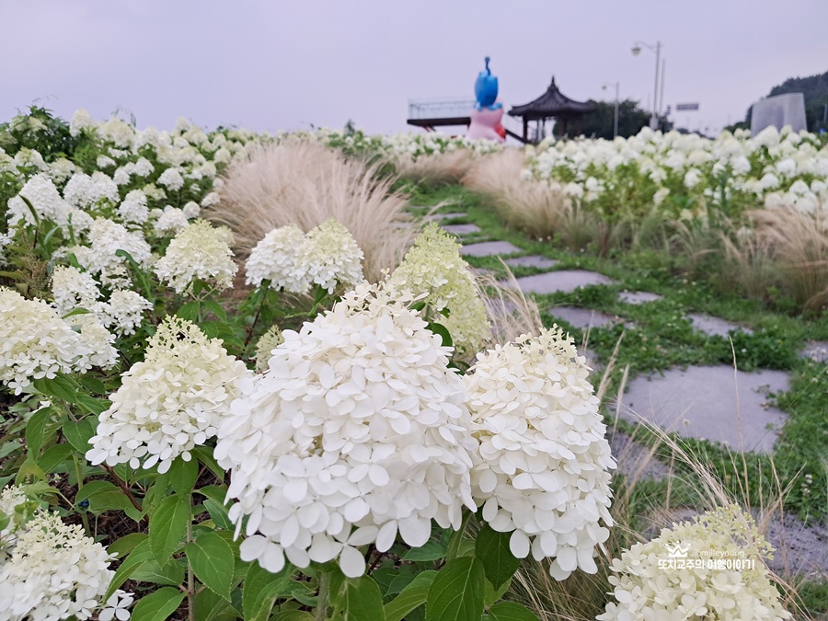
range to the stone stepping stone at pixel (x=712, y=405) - 2.538 m
